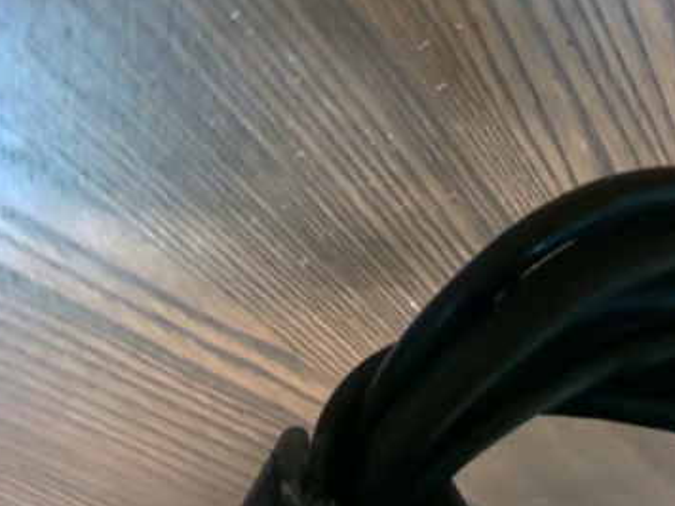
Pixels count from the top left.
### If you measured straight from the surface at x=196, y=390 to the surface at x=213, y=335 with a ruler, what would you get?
3.0 cm.

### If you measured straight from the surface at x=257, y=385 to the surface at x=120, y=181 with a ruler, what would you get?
9.4 cm.

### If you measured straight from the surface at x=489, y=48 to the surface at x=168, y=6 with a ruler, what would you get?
8.0 cm.

